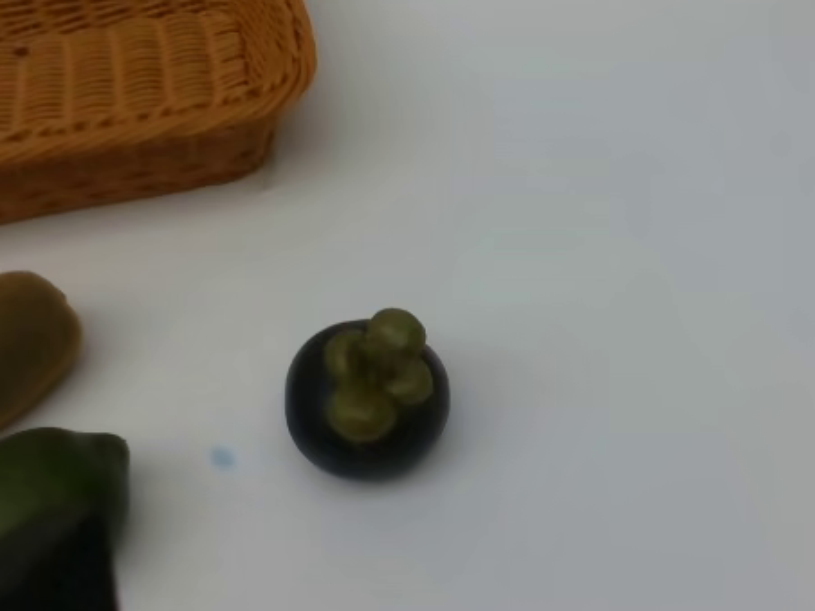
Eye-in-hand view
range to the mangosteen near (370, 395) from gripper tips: 0.281m.
